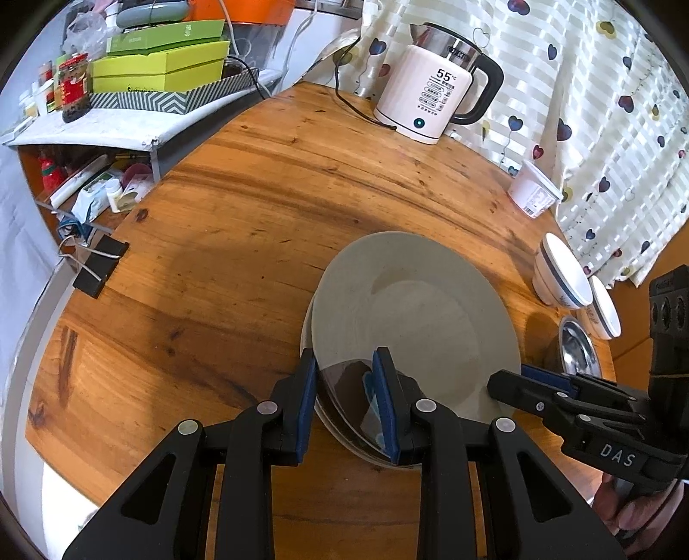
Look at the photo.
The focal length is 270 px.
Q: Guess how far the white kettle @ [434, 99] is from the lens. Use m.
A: 0.360 meters
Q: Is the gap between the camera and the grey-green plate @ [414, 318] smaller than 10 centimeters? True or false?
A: false
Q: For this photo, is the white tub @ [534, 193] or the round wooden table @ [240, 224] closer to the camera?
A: the round wooden table
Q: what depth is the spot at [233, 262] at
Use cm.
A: 17.6 centimeters
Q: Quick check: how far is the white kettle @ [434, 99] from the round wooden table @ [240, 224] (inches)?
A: 16.1 inches
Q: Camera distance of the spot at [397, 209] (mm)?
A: 271 millimeters
